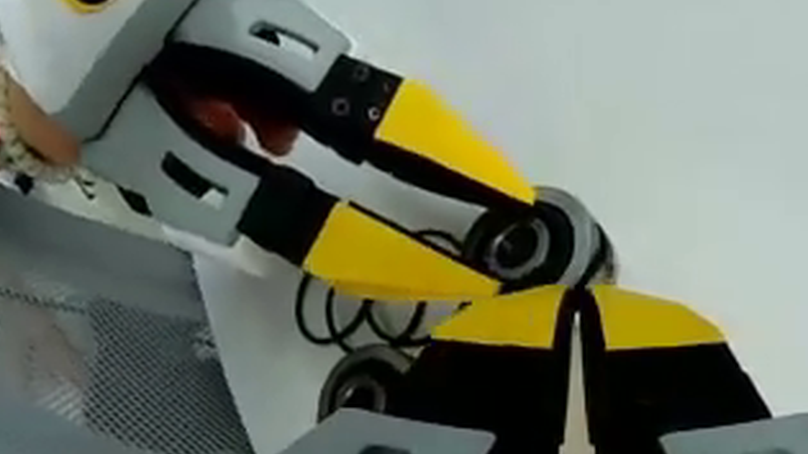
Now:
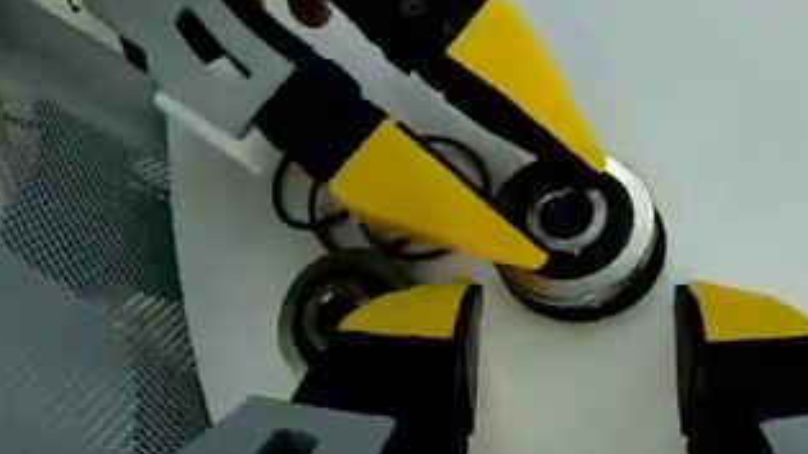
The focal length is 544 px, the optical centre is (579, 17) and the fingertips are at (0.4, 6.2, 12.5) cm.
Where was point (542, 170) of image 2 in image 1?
[494, 218]
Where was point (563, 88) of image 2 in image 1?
[479, 140]
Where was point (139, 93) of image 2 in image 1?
[166, 256]
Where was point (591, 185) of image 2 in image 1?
[531, 217]
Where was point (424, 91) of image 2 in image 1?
[380, 177]
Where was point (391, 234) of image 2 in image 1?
[397, 324]
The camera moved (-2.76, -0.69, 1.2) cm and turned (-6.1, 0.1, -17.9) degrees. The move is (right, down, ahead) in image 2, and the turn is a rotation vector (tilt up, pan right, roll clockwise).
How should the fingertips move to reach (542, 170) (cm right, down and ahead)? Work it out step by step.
In image 1: (494, 218)
Lens distortion: small
Corrected for the turn = (494, 218) rotated by (6.1, -0.1, 17.9) degrees = (448, 121)
Parallax in x = 448 - 542 = -94 px
Pixels from centre = 448 - 579 = -131 px
Depth = (focal length * move right - pixels from centre * move ahead) / parallax = (544 * (-2.76) - (-131) * 1.2) / (-94) = (-1501.44 - (-157.2)) / (-94) = -1344.24 / (-94) = 14.3 cm
Right of the camera: about -1.0 cm
Down from the camera: about 4.2 cm
Offset = (right, down, depth) - fingertips = (-1.0, 4.2, 14.3) - (0.4, 6.2, 12.5) = (-1.4, -2.0, 1.8) cm
Would closing now pinch that exact spot? no
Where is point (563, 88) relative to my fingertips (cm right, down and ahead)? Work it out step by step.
In image 1: (479, 140)
Lens distortion: small
Corrected for the turn = (479, 140) rotated by (6.1, -0.1, 17.9) degrees = (456, 45)
Parallax in x = 456 - 563 = -107 px
Pixels from centre = 456 - 579 = -123 px
Depth = (focal length * move right - pixels from centre * move ahead) / parallax = (544 * (-2.76) - (-123) * 1.2) / (-107) = (-1501.44 - (-147.6)) / (-107) = -1353.84 / (-107) = 12.7 cm
Right of the camera = (x - centre x) * depth / focal length = (563 - 579) * 12.7 / 544 = -0.4 cm
Down from the camera = (y - centre y) * depth / focal length = (88 - 17) * 12.7 / 544 = 1.7 cm
Offset = (right, down, depth) - fingertips = (-0.4, 1.7, 12.7) - (0.4, 6.2, 12.5) = (-0.8, -4.5, 0.2) cm
Would closing now pinch that exact spot? no
